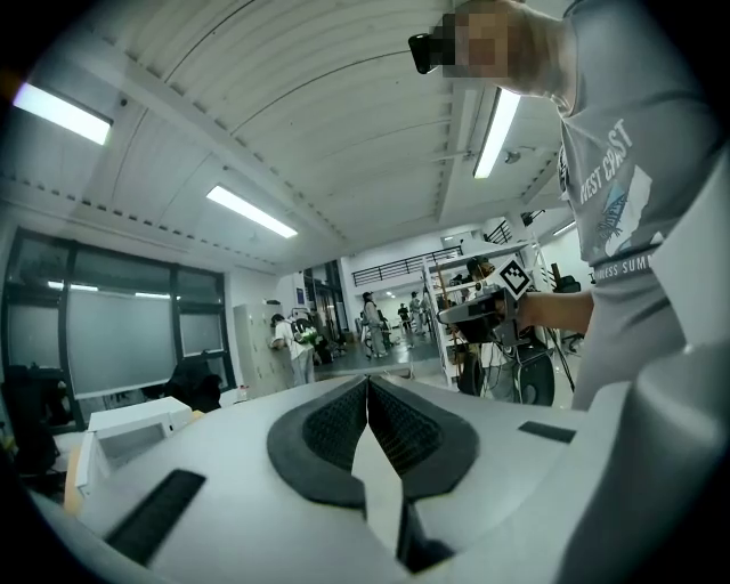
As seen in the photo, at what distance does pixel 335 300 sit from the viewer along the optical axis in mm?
5459

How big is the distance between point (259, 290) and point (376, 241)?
109.83 inches

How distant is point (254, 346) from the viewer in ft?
8.422

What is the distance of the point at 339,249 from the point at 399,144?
245.2cm

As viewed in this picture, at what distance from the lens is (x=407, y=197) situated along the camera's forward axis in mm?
2518

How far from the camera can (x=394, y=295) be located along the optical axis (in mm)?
5674

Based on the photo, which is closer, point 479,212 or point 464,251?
point 479,212

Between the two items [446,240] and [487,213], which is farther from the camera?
[446,240]

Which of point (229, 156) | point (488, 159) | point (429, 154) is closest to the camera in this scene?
point (229, 156)

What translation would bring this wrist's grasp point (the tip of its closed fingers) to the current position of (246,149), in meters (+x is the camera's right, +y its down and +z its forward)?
(-1.131, -1.372, 1.031)

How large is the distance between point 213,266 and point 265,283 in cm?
126.0

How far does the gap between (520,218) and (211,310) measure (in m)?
6.284

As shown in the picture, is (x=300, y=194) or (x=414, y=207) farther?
(x=414, y=207)

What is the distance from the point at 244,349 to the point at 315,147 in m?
3.141

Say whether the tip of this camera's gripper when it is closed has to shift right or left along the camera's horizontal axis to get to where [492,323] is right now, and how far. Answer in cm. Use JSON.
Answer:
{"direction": "right", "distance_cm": 23.4}

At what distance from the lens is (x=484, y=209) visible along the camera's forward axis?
2.872 metres

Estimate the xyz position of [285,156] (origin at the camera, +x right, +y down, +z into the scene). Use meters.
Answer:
(-0.826, -1.361, 1.390)

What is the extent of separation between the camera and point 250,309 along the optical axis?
104.84 inches

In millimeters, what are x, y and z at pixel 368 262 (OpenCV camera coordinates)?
(55, -914, 5561)

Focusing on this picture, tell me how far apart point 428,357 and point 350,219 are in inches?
119.72

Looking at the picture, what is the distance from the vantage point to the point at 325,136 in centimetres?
128.2

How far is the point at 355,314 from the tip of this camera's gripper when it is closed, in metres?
5.280

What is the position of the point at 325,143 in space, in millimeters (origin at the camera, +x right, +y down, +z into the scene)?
(-408, -1452, 1361)

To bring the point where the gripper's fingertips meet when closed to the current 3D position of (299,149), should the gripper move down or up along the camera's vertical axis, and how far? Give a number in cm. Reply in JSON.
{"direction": "up", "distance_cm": 145.2}

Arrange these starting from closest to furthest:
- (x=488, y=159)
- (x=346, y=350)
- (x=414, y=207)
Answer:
(x=488, y=159)
(x=414, y=207)
(x=346, y=350)

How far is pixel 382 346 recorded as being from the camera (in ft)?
13.312

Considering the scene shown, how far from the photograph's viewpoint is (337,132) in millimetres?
1269
